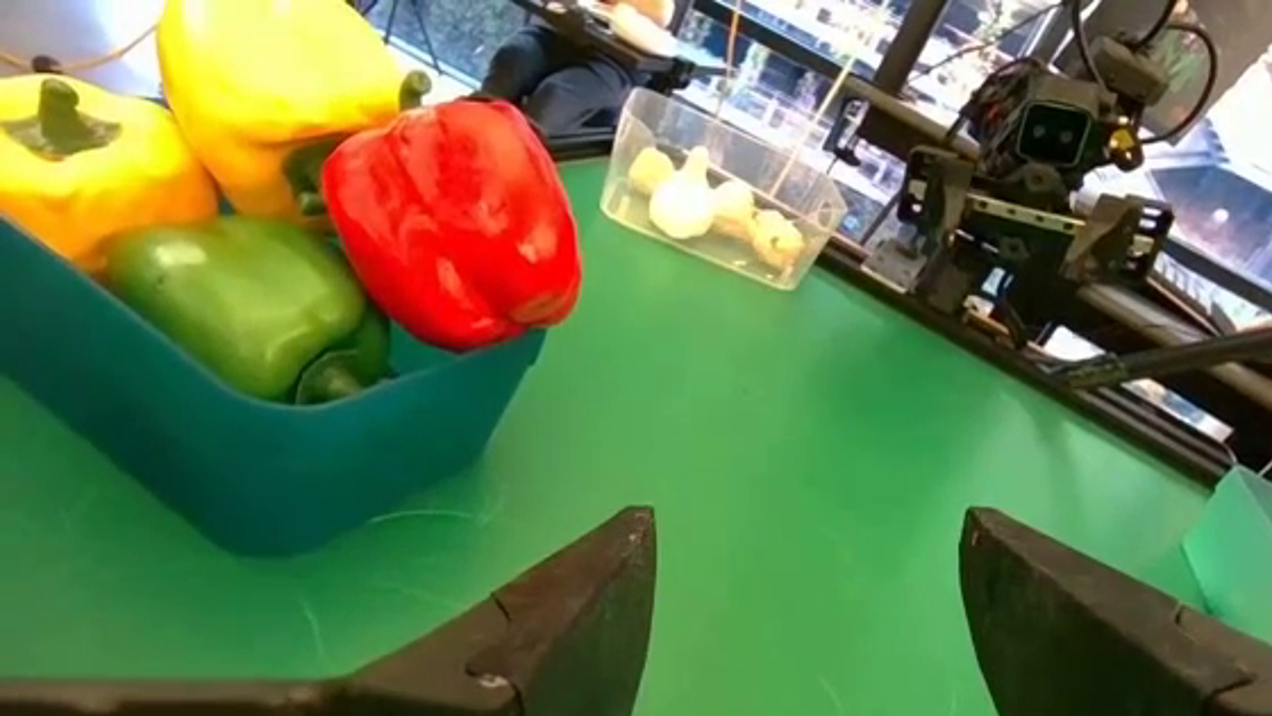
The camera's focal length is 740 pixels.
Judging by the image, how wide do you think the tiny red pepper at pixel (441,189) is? 71 millimeters
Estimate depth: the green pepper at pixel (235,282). 226 millimeters
